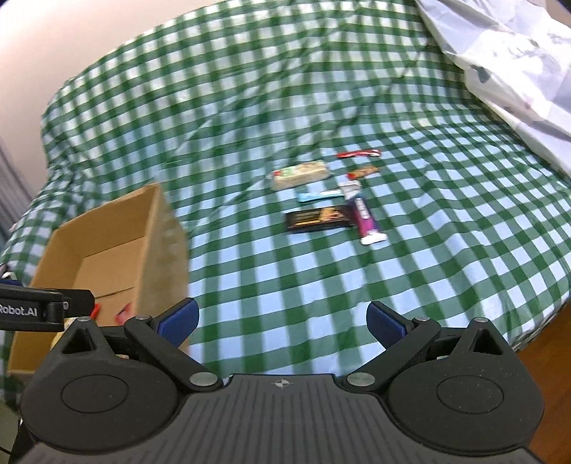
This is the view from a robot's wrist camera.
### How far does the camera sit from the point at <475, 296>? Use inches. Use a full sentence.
The z-distance from the camera to the point at <475, 296> is 11 inches.

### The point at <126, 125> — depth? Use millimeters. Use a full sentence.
From the lens, the point at <126, 125> is about 586 millimeters away.

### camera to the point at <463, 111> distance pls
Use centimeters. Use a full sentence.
Measured from the camera, the point at <463, 111> is 61 centimeters away.

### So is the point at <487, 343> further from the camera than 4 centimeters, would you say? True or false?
true

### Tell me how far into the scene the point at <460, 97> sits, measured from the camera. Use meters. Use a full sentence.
The distance from the camera to the point at <460, 97> is 0.63 meters.

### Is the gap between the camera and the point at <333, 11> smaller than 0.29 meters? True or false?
false

